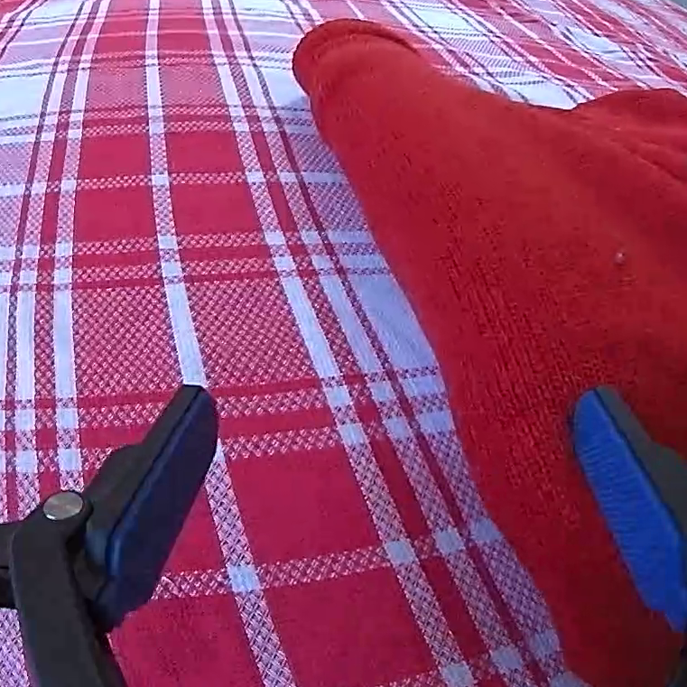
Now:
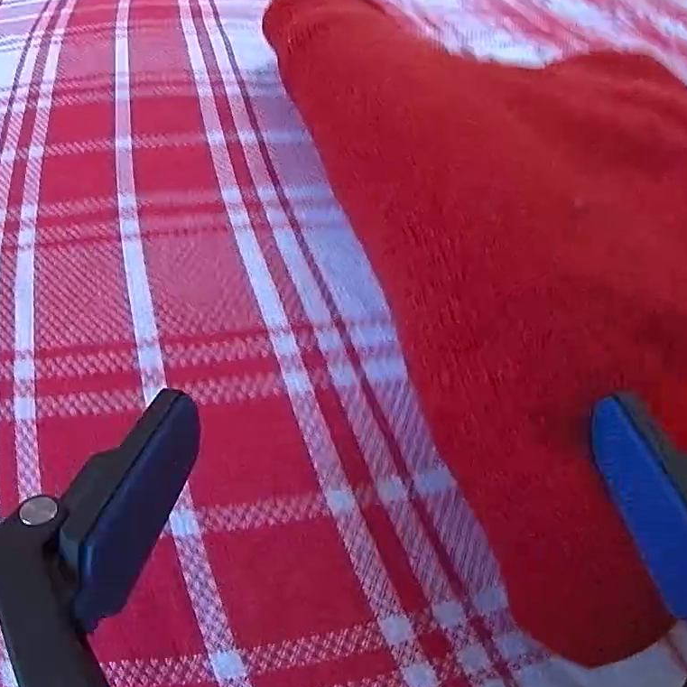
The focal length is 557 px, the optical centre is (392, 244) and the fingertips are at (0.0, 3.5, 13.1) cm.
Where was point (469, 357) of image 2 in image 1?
[518, 406]
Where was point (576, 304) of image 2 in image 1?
[617, 352]
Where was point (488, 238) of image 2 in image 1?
[528, 284]
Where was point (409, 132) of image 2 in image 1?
[445, 174]
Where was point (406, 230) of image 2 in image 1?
[448, 277]
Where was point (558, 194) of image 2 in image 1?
[594, 239]
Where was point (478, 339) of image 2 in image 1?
[525, 390]
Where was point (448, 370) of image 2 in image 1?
[495, 417]
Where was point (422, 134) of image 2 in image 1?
[458, 176]
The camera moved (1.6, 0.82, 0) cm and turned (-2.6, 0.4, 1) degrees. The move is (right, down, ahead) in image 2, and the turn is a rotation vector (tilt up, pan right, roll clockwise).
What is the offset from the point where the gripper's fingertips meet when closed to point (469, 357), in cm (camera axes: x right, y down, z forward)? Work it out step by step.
Match in image 1: (518, 406)
Lens distortion: too large to triangulate
Depth by eye ≈ 13.0 cm
Right of the camera = (x − centre x) × depth ÷ focal length = (469 − 392) × 13.0 ÷ 557 = 1.8 cm
Down from the camera = (y − centre y) × depth ÷ focal length = (357 − 244) × 13.0 ÷ 557 = 2.6 cm
From the fingertips = (right, down, depth) − fingertips = (1.8, 2.6, 13.0) − (0.0, 3.5, 13.1) = (1.8, -0.9, -0.1) cm
Is that point where the fingertips would close? yes
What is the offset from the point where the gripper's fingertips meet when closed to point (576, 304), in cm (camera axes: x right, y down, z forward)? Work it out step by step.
Match in image 1: (617, 352)
Lens distortion: too large to triangulate
Depth by eye ≈ 12.8 cm
Right of the camera ≈ 4.4 cm
Down from the camera ≈ 1.4 cm
From the fingertips = (right, down, depth) − fingertips = (4.4, 1.4, 12.8) − (0.0, 3.5, 13.1) = (4.4, -2.1, -0.3) cm
Is that point where the fingertips would close? no
